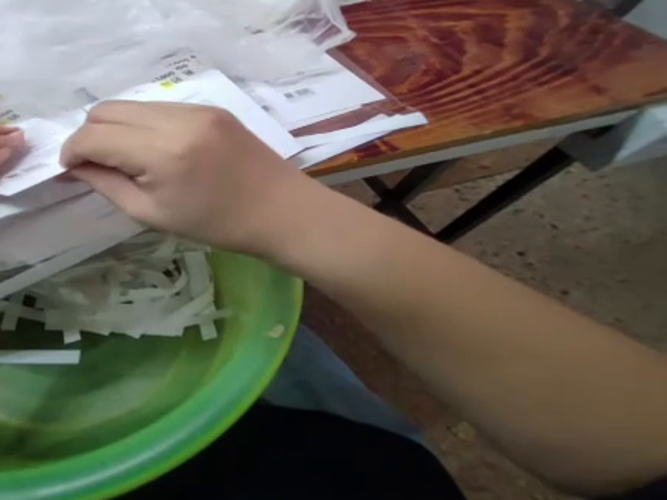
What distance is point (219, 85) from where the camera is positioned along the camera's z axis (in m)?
0.332

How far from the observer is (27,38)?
0.236 metres

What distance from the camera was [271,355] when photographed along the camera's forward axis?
0.943ft

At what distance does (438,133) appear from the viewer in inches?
15.15

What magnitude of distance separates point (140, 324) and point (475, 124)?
32.4 centimetres

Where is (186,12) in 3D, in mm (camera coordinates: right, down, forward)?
(-90, -223, 302)

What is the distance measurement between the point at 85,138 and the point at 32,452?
292 millimetres

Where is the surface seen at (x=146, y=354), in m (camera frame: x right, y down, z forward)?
(-0.139, 0.111, 0.391)

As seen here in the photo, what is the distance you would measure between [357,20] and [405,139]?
0.193 m

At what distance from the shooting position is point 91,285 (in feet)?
1.298

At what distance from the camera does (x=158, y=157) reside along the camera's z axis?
16.9cm

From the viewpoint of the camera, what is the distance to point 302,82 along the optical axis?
37.9 centimetres

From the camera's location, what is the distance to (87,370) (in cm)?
37.3

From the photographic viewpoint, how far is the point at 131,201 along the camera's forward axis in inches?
7.83

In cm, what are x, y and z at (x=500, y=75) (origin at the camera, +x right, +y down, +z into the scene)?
(13.3, -18.5, 43.5)
